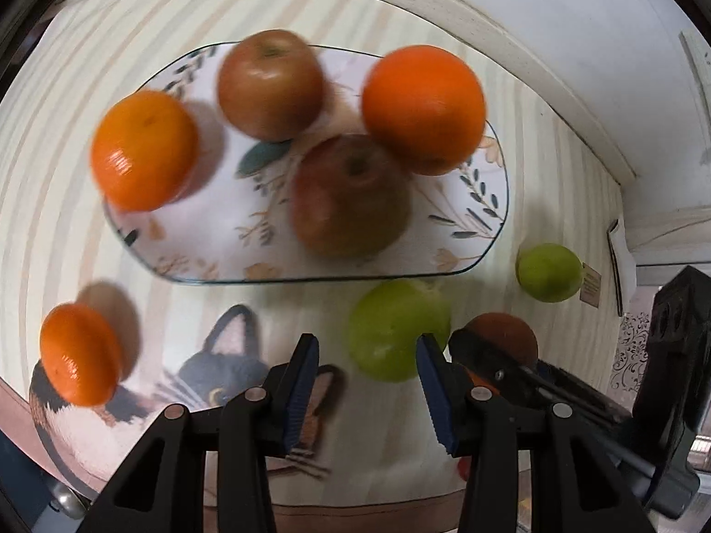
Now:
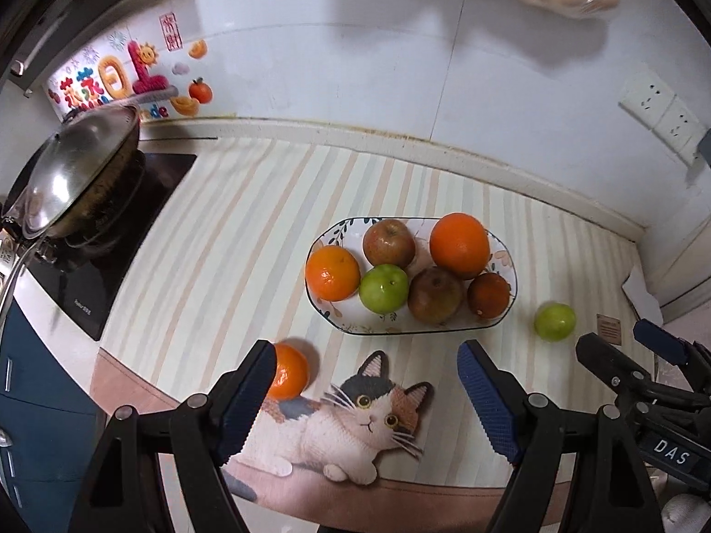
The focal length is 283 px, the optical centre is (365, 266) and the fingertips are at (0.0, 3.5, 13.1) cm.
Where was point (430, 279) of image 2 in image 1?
[343, 159]
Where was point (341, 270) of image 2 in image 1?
[146, 142]
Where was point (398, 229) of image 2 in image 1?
[289, 47]
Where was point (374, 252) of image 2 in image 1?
[230, 94]
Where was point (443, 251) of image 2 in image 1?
[392, 107]
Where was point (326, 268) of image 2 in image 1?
[118, 141]
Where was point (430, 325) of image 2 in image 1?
[340, 264]
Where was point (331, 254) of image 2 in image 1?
[134, 109]
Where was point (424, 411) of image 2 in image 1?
[330, 412]
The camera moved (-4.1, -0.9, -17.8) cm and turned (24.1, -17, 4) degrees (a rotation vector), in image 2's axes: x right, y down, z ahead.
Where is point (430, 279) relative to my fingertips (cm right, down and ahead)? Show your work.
In image 1: (343, 159)
Lens distortion: small
With the camera's turn undone = (343, 159) rotated by (-24.1, 17, -4) degrees = (425, 281)
Disparity in x = 425 - 430 = -5 px, too small to triangulate
Estimated depth: about 29.9 cm
Right of the camera = (x - centre x) * depth / focal length = (430 - 365) * 29.9 / 283 = 6.9 cm
Down from the camera = (y - centre y) * depth / focal length = (279 - 266) * 29.9 / 283 = 1.4 cm
Offset = (right, down, depth) - fingertips = (6.9, 1.4, 29.9) - (0.0, 3.5, 13.1) = (6.9, -2.1, 16.8) cm
Between the fingers? no
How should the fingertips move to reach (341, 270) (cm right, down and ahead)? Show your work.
In image 1: (146, 142)
Lens distortion: too large to triangulate
Estimated depth: about 30.1 cm
Right of the camera = (x - centre x) * depth / focal length = (341 - 365) * 30.1 / 283 = -2.6 cm
Down from the camera = (y - centre y) * depth / focal length = (270 - 266) * 30.1 / 283 = 0.4 cm
Offset = (right, down, depth) - fingertips = (-2.6, 0.4, 30.1) - (0.0, 3.5, 13.1) = (-2.6, -3.1, 17.0) cm
Between the fingers? no
